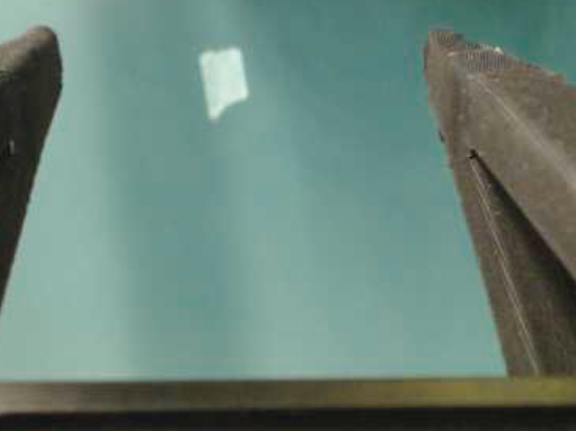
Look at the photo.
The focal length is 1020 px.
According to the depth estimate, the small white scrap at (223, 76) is 297 millimeters from the camera.
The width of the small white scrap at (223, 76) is 12 millimeters.
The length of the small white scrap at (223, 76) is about 17 millimeters.
